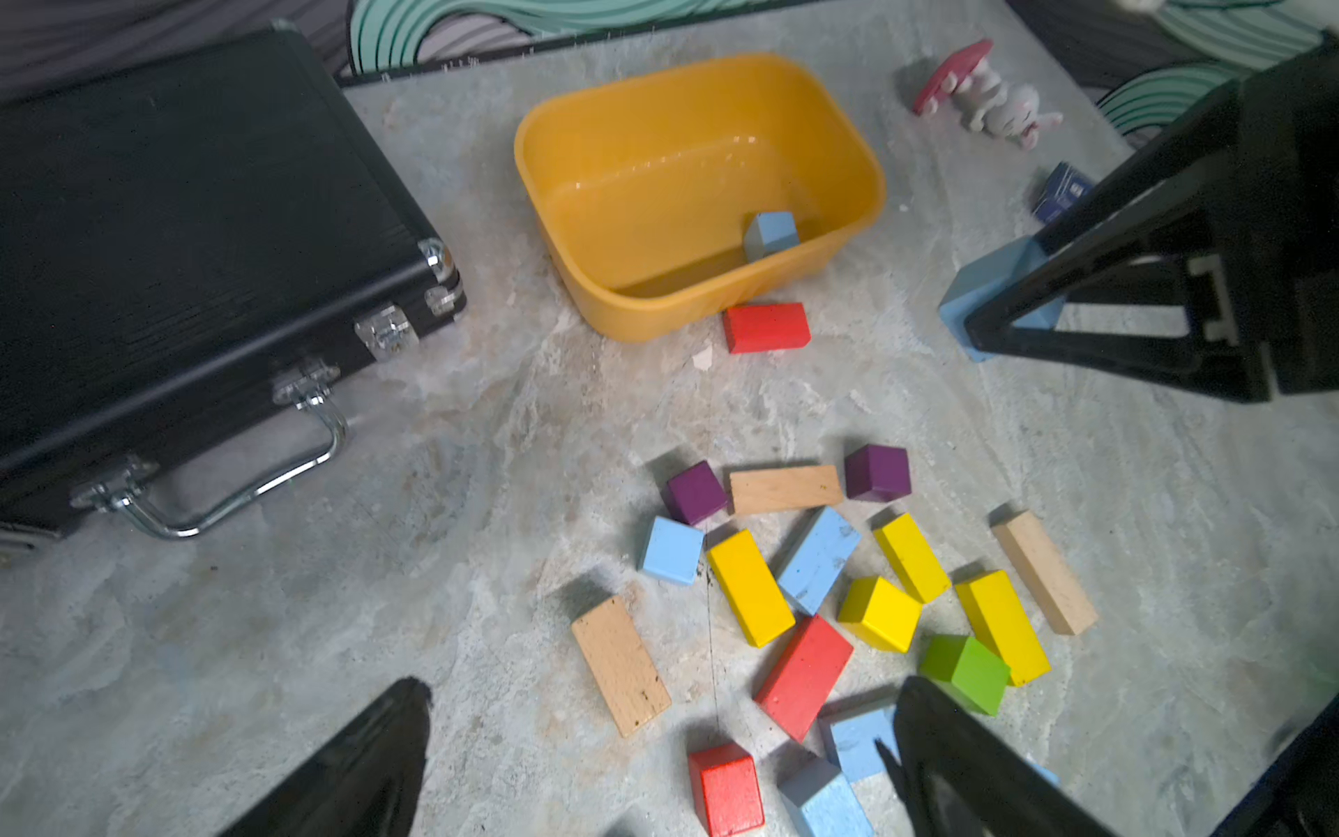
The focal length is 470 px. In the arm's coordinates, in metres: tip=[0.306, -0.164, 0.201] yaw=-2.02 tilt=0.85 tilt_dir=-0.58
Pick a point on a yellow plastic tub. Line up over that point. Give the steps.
Yellow plastic tub: pixel (653, 320)
Where the gripper would land: (617, 649)
Error right in the image ≈ 0.017 m
Error up in the image ≈ 0.177 m
Image right, in the arm's axes = (cos(yaw), sin(yaw)) = (cos(-2.02), sin(-2.02)) = (-0.434, -0.901)
Image up, in the arm's axes = (-sin(yaw), cos(yaw)) = (0.901, -0.434)
Move = error right × image right + error up × image up = 0.017 × (-0.434, -0.901) + 0.177 × (0.901, -0.434) = (0.152, -0.092) m
New position = tip + move = (0.306, -0.164) + (0.152, -0.092) = (0.458, -0.256) m
Length of the move = √(0.152² + (-0.092)²) = 0.178 m
Lined up to begin with (within 0.02 m)? 0.178 ≥ 0.02, so no
